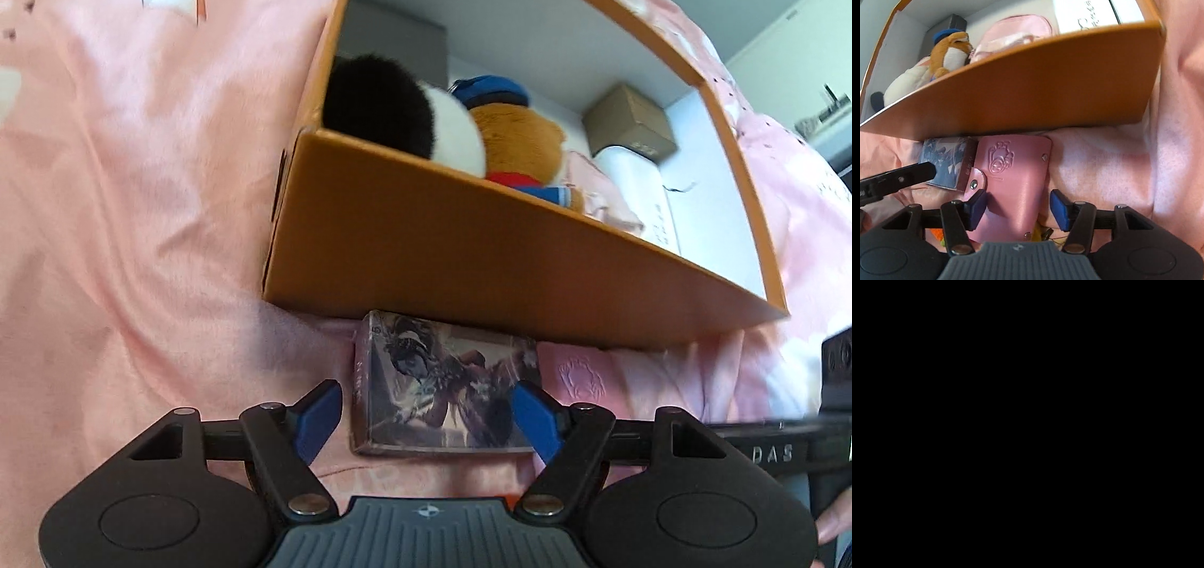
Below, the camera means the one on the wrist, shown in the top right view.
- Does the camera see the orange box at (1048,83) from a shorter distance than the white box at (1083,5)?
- Yes.
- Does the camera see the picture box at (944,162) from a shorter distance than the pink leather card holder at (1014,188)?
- No.
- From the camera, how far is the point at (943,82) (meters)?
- The depth is 0.079 meters.
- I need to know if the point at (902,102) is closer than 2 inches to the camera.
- No.
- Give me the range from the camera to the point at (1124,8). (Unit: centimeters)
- It's about 12.3 centimeters away.
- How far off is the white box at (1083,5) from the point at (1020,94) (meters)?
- Roughly 0.126 meters.
